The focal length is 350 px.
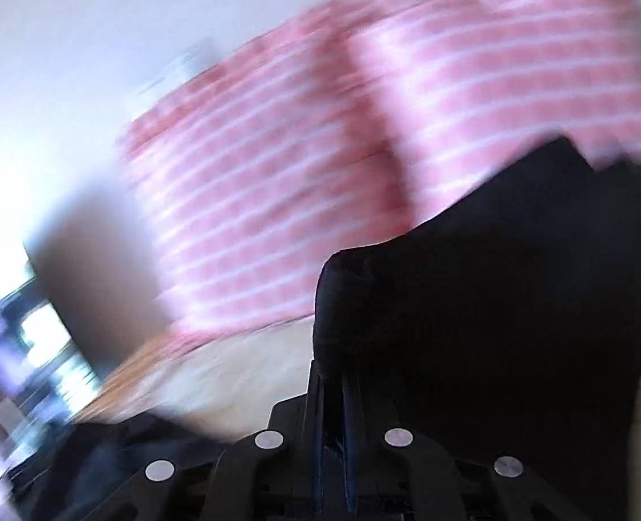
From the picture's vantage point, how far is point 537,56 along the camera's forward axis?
29.6 cm

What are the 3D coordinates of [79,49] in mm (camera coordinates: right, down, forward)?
(-593, -528, 599)

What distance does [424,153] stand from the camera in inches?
16.20

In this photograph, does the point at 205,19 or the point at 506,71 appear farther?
the point at 205,19

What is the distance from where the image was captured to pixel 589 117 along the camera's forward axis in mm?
284

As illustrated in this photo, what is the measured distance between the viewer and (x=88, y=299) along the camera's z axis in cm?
90.9

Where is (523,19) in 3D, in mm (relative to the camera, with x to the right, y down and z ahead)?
(236, -293, 296)

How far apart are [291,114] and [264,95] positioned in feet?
0.180

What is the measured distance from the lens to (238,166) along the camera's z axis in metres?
0.508

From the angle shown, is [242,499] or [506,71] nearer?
[242,499]

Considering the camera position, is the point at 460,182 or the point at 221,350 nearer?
the point at 460,182

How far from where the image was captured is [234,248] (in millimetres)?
529

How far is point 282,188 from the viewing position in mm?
488

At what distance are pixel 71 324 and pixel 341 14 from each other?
1.209 m

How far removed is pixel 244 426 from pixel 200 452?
0.192 feet

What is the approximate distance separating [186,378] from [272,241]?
0.254 m

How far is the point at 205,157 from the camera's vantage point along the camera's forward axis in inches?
20.71

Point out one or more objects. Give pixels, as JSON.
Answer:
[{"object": "black pants", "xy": [505, 280]}]
